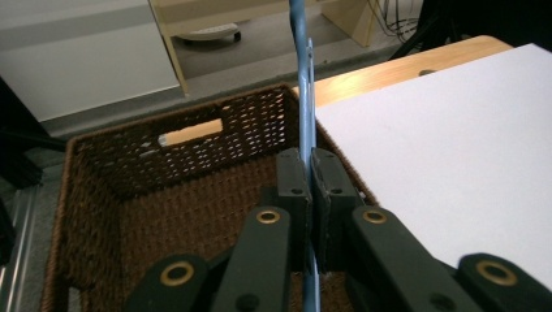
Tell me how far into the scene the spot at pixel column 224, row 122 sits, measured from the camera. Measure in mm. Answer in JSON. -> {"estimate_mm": 365}
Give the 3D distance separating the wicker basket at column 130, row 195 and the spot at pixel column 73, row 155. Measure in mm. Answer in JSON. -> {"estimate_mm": 108}
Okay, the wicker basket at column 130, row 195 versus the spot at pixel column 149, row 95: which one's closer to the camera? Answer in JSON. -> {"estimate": "wicker basket at column 130, row 195"}
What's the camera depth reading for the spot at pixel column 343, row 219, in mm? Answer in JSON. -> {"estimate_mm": 80}
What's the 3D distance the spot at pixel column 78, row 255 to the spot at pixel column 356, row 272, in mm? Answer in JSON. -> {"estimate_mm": 271}
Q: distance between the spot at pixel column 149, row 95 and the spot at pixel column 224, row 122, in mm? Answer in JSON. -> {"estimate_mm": 1223}
